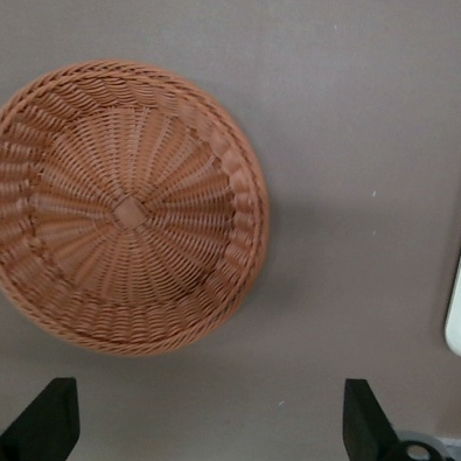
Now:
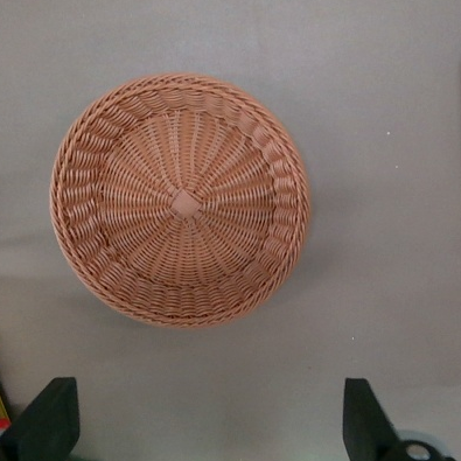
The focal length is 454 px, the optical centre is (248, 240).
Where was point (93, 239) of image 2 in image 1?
[17, 225]
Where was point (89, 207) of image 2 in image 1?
[21, 187]
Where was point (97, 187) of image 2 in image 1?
[36, 168]
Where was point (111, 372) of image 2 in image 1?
[7, 373]
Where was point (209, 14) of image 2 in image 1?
[208, 10]
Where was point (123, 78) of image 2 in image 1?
[94, 55]
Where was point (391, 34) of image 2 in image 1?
[404, 87]
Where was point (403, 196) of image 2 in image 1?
[373, 266]
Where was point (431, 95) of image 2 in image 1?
[430, 165]
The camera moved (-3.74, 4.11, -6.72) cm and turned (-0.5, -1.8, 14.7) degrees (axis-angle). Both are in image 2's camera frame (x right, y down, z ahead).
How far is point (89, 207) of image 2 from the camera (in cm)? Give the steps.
Match in image 1: (21, 187)
Lens distortion: small
With the camera's turn undone = (21, 187) rotated by (0.5, 1.8, -14.7) degrees = (32, 241)
Parallax in x = 32 - 89 = -57 px
Pixels from centre = 32 - 248 = -216 px
Depth = (focal length * move right - pixels from centre * move ahead) / parallax = (454 * (-3.74) - (-216) * (-6.72)) / (-57) = (-1697.96 - 1451.52) / (-57) = -3149.48 / (-57) = 55.3 cm
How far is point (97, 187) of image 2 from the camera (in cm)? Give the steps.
Match in image 1: (36, 168)
Lens distortion: small
With the camera's turn undone = (36, 168) rotated by (0.5, 1.8, -14.7) degrees = (41, 219)
Parallax in x = 41 - 97 = -56 px
Pixels from centre = 41 - 248 = -207 px
Depth = (focal length * move right - pixels from centre * move ahead) / parallax = (454 * (-3.74) - (-207) * (-6.72)) / (-56) = (-1697.96 - 1391.04) / (-56) = -3089 / (-56) = 55.2 cm
